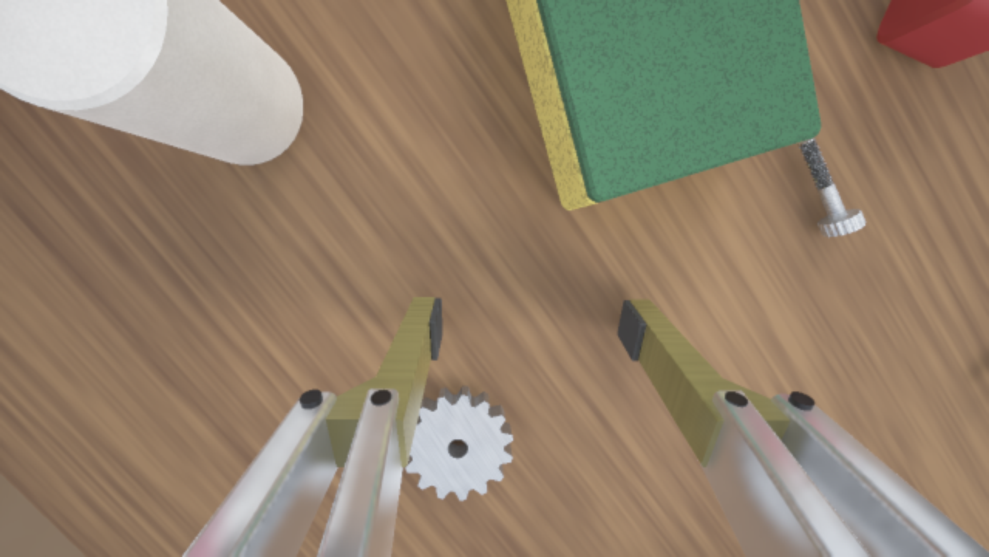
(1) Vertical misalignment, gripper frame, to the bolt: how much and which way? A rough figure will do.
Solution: Up by 4 cm
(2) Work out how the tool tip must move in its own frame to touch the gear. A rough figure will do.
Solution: Left by 3 cm, then down by 5 cm, then back by 2 cm
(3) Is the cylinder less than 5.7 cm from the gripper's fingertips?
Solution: No
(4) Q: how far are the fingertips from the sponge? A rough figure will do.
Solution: Around 8 cm
